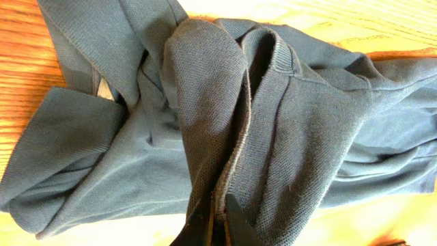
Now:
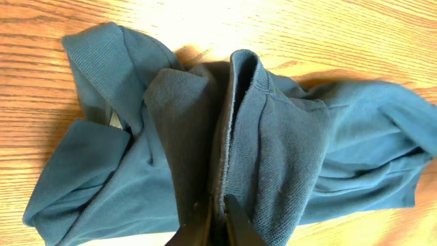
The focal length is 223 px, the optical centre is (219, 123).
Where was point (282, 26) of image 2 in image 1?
out of view
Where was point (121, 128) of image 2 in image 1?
[112, 99]
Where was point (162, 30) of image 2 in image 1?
out of view
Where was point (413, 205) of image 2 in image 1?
[431, 191]
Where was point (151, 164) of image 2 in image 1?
[151, 143]
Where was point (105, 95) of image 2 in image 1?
[87, 55]
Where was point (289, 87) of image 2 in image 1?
[320, 55]
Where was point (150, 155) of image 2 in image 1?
[149, 133]
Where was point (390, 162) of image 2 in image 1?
[418, 147]
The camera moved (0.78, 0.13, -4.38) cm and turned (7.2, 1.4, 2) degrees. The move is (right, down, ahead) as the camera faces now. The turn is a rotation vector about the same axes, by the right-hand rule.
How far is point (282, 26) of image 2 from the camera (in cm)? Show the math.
In image 1: out of view, so can't triangulate
Depth by eye ≈ 26.3 cm
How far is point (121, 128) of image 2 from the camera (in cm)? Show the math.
In image 1: (112, 99)
Lens distortion: small
With the camera's turn undone = (112, 99) rotated by (-7.2, -1.4, -2) degrees = (105, 131)
Disparity in x = 105 - 121 = -16 px
Pixels from centre = 105 - 219 = -114 px
Depth = (focal length * move right - pixels from centre * move ahead) / disparity = (223 * 0.78 - (-114) * (-4.38)) / (-16) = (173.94 - 499.32) / (-16) = -325.38 / (-16) = 20.3 cm
